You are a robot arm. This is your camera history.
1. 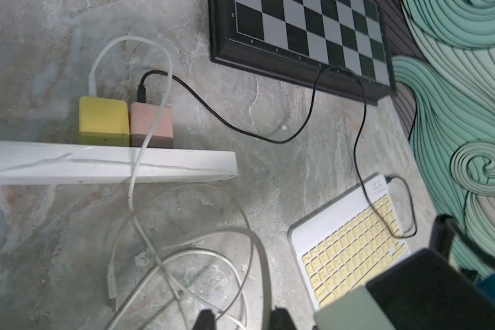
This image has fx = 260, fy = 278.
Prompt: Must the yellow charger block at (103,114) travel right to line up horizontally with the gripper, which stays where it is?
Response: Yes

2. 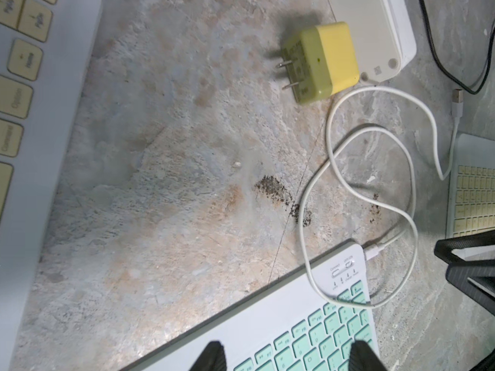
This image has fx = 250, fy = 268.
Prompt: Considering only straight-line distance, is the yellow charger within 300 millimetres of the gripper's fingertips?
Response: Yes

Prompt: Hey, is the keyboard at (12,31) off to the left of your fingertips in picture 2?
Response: Yes

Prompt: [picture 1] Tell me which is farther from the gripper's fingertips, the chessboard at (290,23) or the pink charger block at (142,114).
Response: The chessboard

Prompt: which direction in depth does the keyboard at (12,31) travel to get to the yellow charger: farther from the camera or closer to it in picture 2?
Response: Farther

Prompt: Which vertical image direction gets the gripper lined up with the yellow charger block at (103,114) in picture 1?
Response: Up

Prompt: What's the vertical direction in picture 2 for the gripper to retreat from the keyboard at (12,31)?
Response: Down

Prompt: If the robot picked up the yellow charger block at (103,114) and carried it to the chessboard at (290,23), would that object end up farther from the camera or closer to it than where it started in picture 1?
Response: Farther

